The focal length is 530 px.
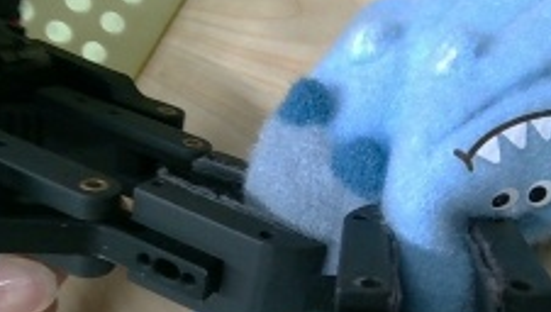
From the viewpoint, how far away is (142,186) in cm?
11.5

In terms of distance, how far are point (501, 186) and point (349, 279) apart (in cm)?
2.9

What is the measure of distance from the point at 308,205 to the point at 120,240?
39mm

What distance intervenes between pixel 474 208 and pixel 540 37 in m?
0.030

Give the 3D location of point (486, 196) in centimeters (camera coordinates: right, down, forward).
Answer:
(3.4, 0.6, 8.0)

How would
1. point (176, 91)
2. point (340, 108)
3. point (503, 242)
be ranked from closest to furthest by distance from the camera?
point (503, 242) < point (340, 108) < point (176, 91)

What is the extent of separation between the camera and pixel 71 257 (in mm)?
121

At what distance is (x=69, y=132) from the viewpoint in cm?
15.5

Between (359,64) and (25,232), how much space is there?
0.241 feet

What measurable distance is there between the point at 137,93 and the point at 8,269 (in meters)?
0.066

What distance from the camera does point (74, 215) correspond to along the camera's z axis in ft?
0.373

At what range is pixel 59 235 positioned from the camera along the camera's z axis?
114mm

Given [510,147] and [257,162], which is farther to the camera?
[257,162]

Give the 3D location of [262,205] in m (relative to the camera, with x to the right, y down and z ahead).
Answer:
(-0.003, 0.012, 0.126)

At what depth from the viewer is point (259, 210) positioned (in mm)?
126

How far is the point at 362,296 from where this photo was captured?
69mm

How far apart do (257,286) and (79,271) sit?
0.140 ft

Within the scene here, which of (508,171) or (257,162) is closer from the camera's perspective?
(508,171)

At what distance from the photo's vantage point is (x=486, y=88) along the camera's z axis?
8.4cm

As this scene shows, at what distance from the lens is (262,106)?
0.194 m

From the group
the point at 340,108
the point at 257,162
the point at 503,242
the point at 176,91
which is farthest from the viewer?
the point at 176,91

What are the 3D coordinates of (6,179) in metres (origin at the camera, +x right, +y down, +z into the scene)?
(-0.053, 0.005, 0.118)

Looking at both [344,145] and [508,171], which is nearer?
[508,171]
